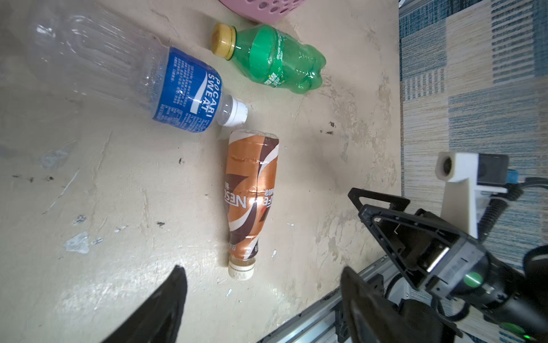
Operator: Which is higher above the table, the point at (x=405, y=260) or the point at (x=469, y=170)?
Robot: point at (x=469, y=170)
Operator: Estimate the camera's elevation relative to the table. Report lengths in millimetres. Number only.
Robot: 226
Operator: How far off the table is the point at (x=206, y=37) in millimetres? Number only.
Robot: 0
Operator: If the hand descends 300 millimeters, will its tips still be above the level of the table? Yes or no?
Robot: No
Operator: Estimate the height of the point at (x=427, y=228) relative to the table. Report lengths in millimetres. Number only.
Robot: 170
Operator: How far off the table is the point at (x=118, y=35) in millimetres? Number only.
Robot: 63
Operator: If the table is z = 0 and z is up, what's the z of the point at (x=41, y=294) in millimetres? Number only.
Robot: 0
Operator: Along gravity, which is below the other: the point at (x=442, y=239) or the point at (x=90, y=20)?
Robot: point at (x=90, y=20)
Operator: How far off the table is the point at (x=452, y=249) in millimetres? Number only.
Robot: 187
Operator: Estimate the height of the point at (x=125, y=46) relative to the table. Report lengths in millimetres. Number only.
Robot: 63
